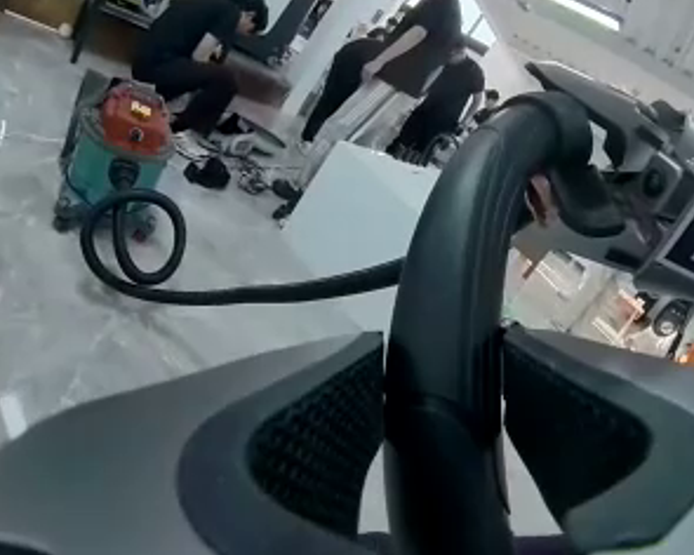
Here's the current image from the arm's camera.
Question: How much distance separates the camera from point (231, 266)?
Answer: 1.46 meters

Question: What's the depth of point (137, 212) in this frame?
Answer: 1.20 meters

Question: Estimate how far from the lens point (144, 363) is.
Answer: 0.98 meters

Question: So how far away from us is point (154, 264) in this picture?
Answer: 1.24 meters

Question: Seen from the camera, which is farther off, point (643, 431) or point (683, 29)?
Answer: Point (683, 29)

Question: What distance is point (196, 170) from the camera at?
Answer: 1.68 meters

